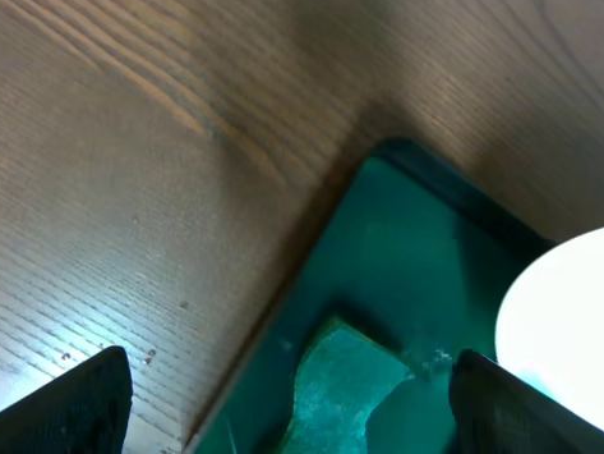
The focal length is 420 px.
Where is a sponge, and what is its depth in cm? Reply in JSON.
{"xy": [346, 376], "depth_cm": 26.6}
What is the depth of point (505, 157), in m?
0.333
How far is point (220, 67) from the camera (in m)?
0.280
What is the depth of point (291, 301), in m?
0.286
